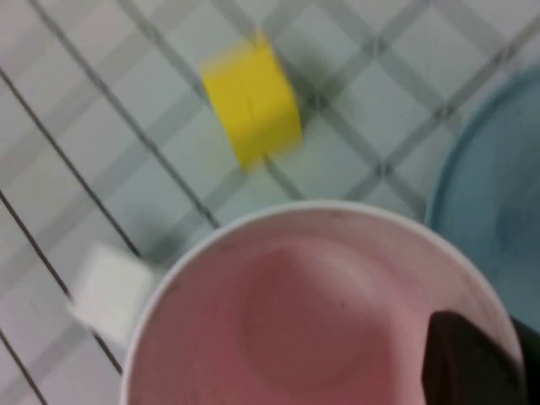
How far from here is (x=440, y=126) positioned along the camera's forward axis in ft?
0.861

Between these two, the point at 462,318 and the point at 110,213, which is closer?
the point at 462,318

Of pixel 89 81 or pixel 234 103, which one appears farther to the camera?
pixel 89 81

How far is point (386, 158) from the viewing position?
0.264 m

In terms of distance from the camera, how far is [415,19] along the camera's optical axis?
276 millimetres

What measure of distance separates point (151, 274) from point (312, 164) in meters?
0.100

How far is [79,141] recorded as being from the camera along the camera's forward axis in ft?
0.957

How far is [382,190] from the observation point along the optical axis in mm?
261

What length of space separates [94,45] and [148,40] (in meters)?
0.034

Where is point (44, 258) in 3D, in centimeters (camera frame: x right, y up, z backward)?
(-11.9, -2.7, -27.9)

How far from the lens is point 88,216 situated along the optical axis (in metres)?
0.281

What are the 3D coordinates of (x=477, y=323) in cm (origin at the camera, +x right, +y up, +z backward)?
(4.5, -2.4, -10.8)

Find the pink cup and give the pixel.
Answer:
[295, 313]

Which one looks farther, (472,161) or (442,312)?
(472,161)

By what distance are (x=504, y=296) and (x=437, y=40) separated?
13.6 cm

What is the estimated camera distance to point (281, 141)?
260mm

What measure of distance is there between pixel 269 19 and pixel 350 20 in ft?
0.148

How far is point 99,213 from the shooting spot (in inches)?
11.03
